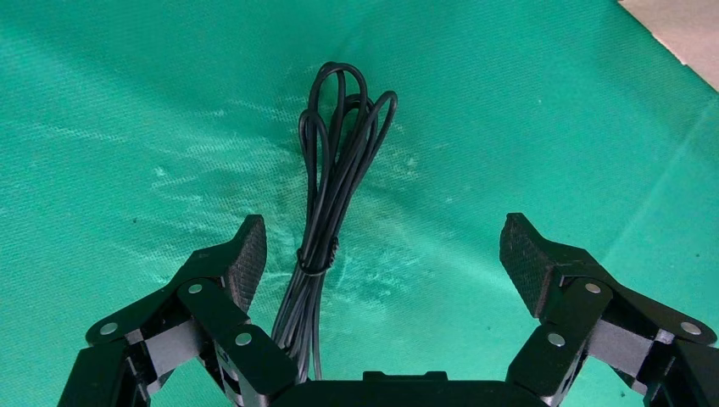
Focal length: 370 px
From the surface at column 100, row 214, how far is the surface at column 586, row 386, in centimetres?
30.8 cm

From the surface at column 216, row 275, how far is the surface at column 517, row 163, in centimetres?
15.4 cm

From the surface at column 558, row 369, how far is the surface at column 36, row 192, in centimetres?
18.4 cm

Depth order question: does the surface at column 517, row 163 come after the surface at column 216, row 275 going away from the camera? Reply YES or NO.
YES

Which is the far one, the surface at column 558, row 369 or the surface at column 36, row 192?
the surface at column 36, row 192

